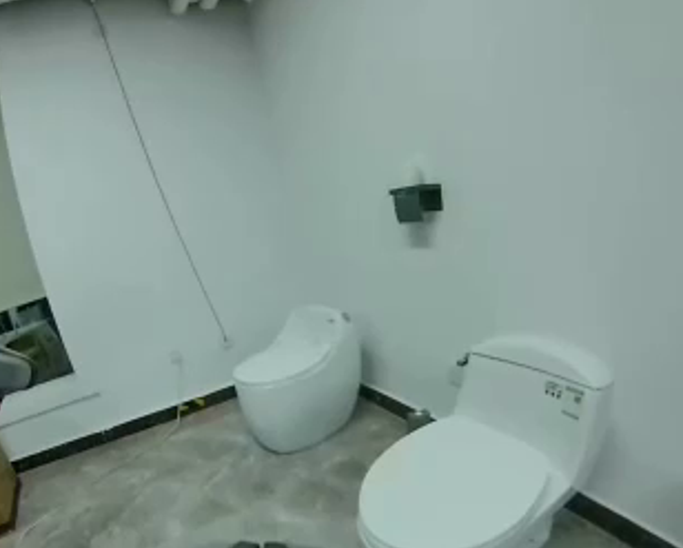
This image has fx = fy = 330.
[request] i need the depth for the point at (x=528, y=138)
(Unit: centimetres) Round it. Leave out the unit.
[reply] 107
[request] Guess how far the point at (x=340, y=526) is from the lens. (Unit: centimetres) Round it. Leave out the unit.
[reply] 98
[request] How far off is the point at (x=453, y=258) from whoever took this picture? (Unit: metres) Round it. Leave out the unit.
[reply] 1.38
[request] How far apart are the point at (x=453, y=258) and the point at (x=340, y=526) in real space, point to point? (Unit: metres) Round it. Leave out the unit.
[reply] 1.11
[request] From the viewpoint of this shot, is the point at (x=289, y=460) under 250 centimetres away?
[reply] yes
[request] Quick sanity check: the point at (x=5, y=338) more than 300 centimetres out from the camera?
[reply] no
